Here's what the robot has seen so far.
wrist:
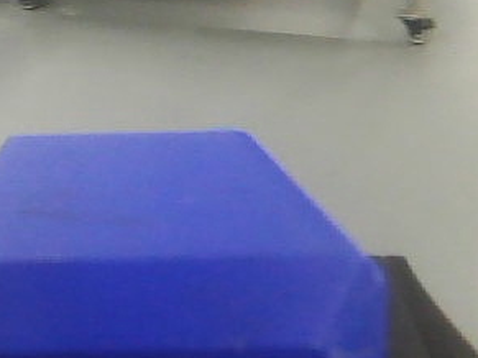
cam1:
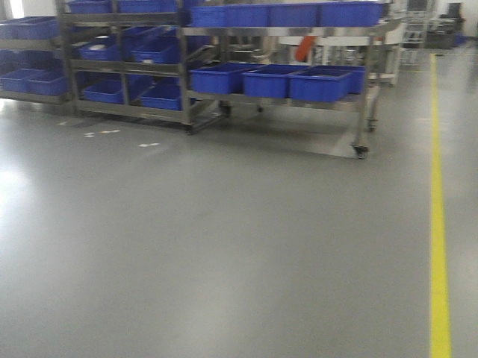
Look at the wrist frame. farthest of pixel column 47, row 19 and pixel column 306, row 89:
Pixel column 47, row 19.
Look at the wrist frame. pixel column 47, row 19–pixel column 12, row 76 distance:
0.48 m.
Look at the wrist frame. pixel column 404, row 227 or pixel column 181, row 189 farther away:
Pixel column 404, row 227.
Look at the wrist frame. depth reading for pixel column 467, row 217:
1.88 m.
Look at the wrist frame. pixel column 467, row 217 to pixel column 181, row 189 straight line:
1.85 m.
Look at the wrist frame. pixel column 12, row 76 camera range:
2.48 m.
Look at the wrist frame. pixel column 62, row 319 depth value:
0.07 m.
